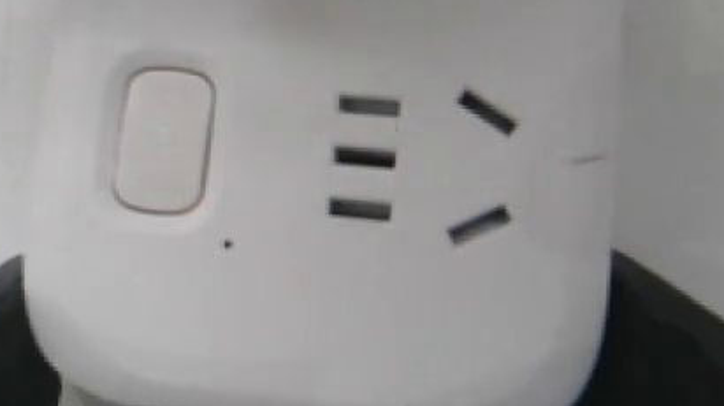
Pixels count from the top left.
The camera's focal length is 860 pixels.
Relative to the camera, the power strip at (329, 319) sits at a depth of 97 mm.
Centering the claw on the power strip at (329, 319) means moving it 1 mm right and 17 mm up.
